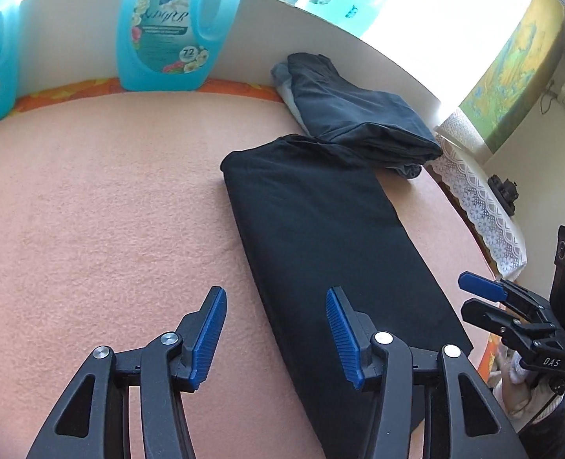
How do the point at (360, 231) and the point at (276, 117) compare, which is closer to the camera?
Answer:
point at (360, 231)
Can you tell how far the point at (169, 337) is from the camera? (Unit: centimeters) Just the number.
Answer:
7.3
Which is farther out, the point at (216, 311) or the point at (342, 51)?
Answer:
point at (342, 51)
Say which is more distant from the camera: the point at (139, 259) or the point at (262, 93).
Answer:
point at (262, 93)
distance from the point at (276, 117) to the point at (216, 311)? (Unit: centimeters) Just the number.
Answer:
32.3
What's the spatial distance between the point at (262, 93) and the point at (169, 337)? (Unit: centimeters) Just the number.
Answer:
43.1
